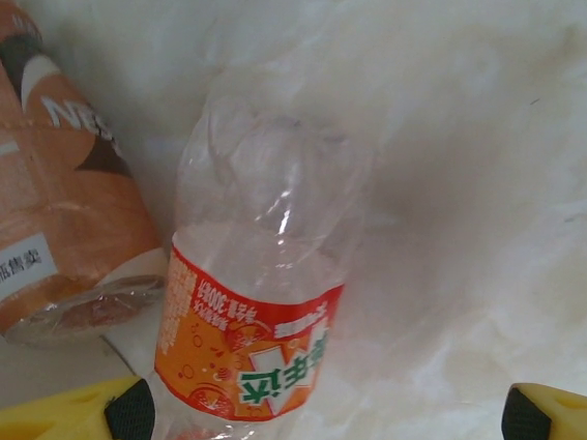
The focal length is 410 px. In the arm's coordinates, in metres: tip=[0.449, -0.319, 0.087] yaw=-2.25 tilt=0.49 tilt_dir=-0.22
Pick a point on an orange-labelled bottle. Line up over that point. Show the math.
Orange-labelled bottle: pixel (254, 342)
Going straight down, the gripper lands at: (366, 337)
Gap right in the image ≈ -0.023 m
Gap up in the image ≈ 0.010 m
Image right, in the arm's axes = (cos(yaw), sin(yaw)) = (cos(-2.25), sin(-2.25)) = (-0.628, -0.778)
Image up, in the arm's axes = (-sin(yaw), cos(yaw)) = (0.778, -0.628)
Move = gap right × image right + gap up × image up = -0.023 × (-0.628, -0.778) + 0.010 × (0.778, -0.628) = (0.022, 0.012) m
Target = tip + move = (0.449, -0.319) + (0.022, 0.012) = (0.471, -0.307) m
Length of the move = √(0.022² + 0.012²) = 0.025 m
Lined up already (within 0.02 m)? 0.025 ≥ 0.02, so no
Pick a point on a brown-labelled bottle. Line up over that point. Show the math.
Brown-labelled bottle: pixel (62, 207)
Going straight down, the gripper lands at: (366, 337)
Gap right in the image ≈ -0.091 m
Gap up in the image ≈ 0.047 m
Image right, in the arm's axes = (cos(yaw), sin(yaw)) = (cos(-2.25), sin(-2.25)) = (-0.628, -0.778)
Image up, in the arm's axes = (-sin(yaw), cos(yaw)) = (0.778, -0.628)
Move = gap right × image right + gap up × image up = -0.091 × (-0.628, -0.778) + 0.047 × (0.778, -0.628) = (0.094, 0.041) m
Target = tip + move = (0.449, -0.319) + (0.094, 0.041) = (0.543, -0.278) m
Length of the move = √(0.094² + 0.041²) = 0.103 m
Lined up already (within 0.02 m)? 0.103 ≥ 0.02, so no
